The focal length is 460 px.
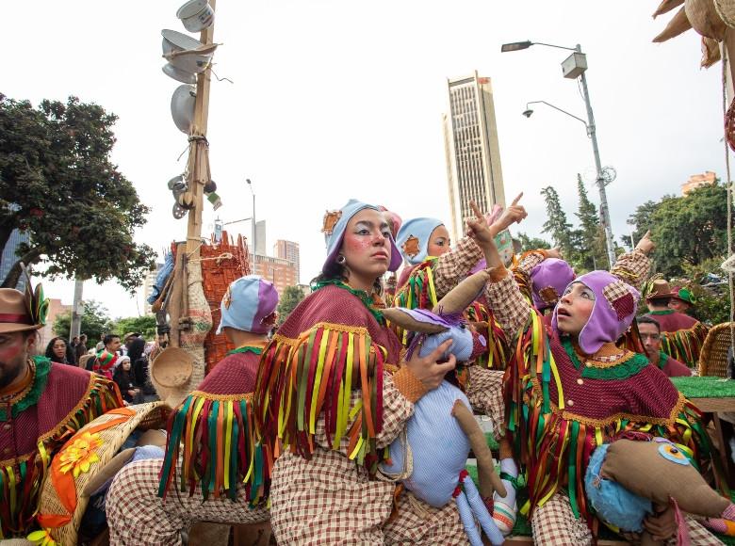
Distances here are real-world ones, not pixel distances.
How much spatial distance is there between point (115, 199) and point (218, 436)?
16.5 metres

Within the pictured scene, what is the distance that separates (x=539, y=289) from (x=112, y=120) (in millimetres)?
17975

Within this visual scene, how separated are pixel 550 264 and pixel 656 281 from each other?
8.64 ft

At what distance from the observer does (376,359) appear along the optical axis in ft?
5.08

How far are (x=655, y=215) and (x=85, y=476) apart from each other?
152 feet

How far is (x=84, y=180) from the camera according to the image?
48.6 feet

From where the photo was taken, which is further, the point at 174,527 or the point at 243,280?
the point at 243,280

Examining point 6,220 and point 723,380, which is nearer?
point 723,380

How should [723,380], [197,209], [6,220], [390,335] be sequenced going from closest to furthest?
1. [390,335]
2. [723,380]
3. [197,209]
4. [6,220]

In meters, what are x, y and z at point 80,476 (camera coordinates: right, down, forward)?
(-1.37, 0.97, 2.20)

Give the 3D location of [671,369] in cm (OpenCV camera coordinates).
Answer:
(270, 86, 409)

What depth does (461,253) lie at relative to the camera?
2.33 meters

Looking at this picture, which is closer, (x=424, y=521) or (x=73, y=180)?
(x=424, y=521)

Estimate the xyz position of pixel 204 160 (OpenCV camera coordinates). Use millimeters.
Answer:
(-1835, -1264, 5164)

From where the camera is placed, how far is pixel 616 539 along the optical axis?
2.05 metres

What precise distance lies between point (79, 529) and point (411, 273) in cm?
214

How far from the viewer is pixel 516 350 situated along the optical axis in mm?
2346

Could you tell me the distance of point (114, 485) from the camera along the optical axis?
2100 millimetres

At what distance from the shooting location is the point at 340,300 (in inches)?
66.5

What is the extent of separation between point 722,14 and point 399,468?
2507mm

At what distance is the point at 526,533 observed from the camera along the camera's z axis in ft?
7.23

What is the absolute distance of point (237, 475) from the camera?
210 centimetres

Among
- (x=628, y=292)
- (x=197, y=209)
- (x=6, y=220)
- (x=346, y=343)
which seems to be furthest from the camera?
(x=6, y=220)
